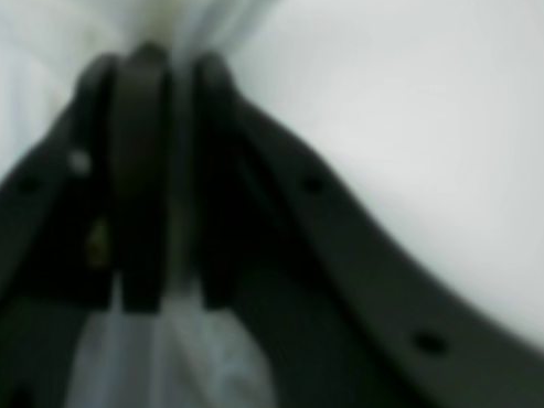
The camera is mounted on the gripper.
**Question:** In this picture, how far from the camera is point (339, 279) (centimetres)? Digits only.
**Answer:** 7.1

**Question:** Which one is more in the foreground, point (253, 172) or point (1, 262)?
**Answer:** point (1, 262)

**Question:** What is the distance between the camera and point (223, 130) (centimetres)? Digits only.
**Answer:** 9.5

